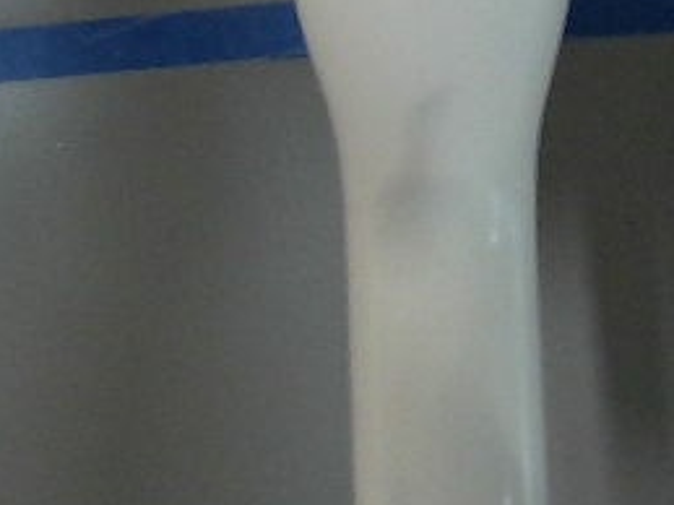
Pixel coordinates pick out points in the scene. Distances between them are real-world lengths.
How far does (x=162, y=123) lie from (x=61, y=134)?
0.019 m

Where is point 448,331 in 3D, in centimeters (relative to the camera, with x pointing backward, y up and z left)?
(-14.1, -0.9, -1.3)

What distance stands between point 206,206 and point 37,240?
0.034 m

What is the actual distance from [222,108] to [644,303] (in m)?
0.089

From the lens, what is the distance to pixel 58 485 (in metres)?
0.254

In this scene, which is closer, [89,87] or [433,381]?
[433,381]

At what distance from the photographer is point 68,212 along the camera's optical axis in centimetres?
23.3

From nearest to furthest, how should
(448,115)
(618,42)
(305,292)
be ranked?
(448,115)
(618,42)
(305,292)

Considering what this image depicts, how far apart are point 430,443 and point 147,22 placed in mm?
110

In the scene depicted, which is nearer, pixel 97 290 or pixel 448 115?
pixel 448 115

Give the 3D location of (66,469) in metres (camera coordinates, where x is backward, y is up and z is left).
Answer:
(-0.253, -0.045, 0.056)

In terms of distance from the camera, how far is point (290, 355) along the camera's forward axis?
241 millimetres

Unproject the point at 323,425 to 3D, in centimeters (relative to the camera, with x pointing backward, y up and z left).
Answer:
(-24.6, -3.5, 0.3)

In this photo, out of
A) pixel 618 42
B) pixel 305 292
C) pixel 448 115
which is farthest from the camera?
pixel 305 292

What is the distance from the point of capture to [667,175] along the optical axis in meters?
0.223

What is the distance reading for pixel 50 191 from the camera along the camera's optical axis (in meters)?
0.231

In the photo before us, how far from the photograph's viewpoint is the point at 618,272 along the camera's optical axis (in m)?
0.231

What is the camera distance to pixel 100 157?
0.749ft

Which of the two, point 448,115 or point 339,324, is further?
point 339,324

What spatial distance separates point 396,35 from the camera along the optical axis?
141mm

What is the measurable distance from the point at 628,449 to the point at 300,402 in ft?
0.219

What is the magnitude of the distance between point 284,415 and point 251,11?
3.22 inches

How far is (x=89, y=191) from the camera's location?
231 millimetres
